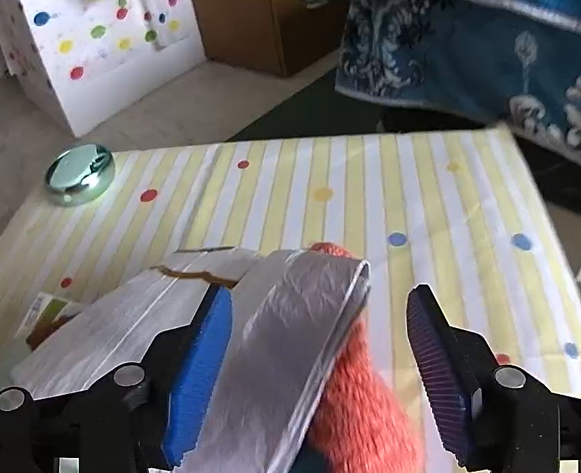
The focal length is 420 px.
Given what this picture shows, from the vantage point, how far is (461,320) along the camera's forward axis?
210 mm

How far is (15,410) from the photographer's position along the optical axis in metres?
0.066

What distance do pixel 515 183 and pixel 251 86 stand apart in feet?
3.897

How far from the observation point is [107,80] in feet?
4.196

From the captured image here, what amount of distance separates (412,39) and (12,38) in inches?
62.89

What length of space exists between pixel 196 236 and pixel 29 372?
15.7 centimetres

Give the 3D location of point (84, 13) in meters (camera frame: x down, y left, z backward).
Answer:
(-0.691, 0.682, -1.097)

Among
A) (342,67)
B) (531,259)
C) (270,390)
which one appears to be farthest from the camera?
(342,67)

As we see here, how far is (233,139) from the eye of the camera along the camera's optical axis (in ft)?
3.719

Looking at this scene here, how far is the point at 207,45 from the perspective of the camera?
148.4 centimetres

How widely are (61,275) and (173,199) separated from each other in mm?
107

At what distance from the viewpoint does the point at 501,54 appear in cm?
34.9

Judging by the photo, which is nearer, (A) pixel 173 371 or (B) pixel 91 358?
(A) pixel 173 371

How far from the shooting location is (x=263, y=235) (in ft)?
0.904

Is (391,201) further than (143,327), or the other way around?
(391,201)

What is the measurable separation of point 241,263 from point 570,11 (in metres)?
0.326

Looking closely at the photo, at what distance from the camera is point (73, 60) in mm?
1157

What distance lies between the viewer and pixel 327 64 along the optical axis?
4.448ft

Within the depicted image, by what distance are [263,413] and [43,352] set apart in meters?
0.104

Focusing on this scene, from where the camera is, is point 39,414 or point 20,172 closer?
point 39,414

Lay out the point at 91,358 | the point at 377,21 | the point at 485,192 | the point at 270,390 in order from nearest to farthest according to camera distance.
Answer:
the point at 270,390 < the point at 91,358 < the point at 485,192 < the point at 377,21

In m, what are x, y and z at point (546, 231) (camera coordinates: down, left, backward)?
(0.000, -0.175, -0.251)

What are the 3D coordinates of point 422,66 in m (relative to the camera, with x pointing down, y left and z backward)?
(-0.191, -0.149, -0.430)
